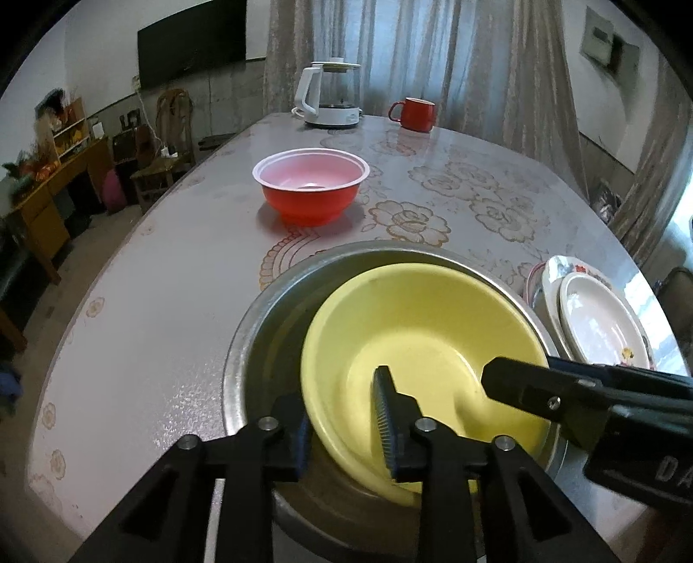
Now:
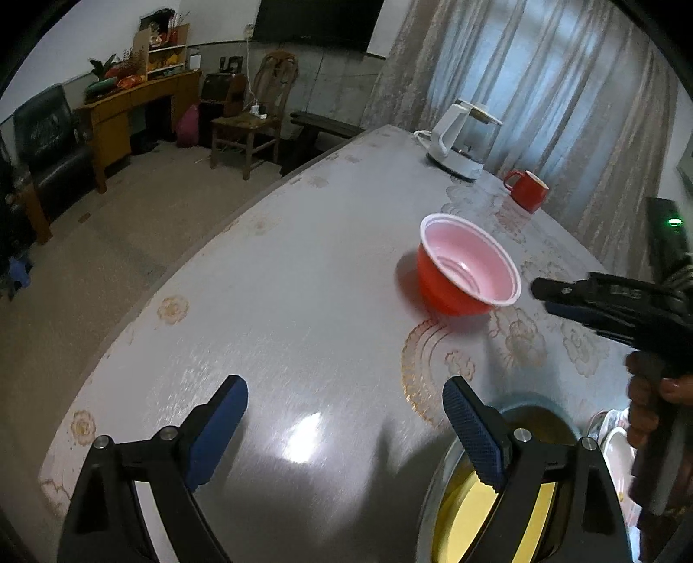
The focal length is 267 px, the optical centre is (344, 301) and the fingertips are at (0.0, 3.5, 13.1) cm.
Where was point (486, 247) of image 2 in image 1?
[335, 160]
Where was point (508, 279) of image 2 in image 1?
[357, 169]
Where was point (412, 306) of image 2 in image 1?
[273, 234]
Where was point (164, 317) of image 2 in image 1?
[90, 314]
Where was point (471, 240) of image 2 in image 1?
[320, 160]
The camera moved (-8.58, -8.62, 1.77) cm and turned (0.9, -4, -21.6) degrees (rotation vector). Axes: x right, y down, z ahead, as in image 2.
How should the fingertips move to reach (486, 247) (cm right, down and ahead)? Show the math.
In image 1: (335, 160)
Lens distortion: too large to triangulate
Depth ≈ 25.7 cm
Right of the camera ≈ 15.4 cm
Down from the camera ≈ -6.0 cm
Offset = (right, down, depth) - fingertips = (15.4, -6.0, 25.7) - (0.0, 3.5, 13.1) = (15.4, -9.5, 12.6) cm
Between the fingers? no
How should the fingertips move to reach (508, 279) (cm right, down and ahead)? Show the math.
In image 1: (357, 169)
Lens distortion: too large to triangulate
Depth ≈ 23.0 cm
Right of the camera ≈ 16.4 cm
Down from the camera ≈ -2.2 cm
Offset = (right, down, depth) - fingertips = (16.4, -2.2, 23.0) - (0.0, 3.5, 13.1) = (16.4, -5.7, 9.9) cm
Between the fingers? no
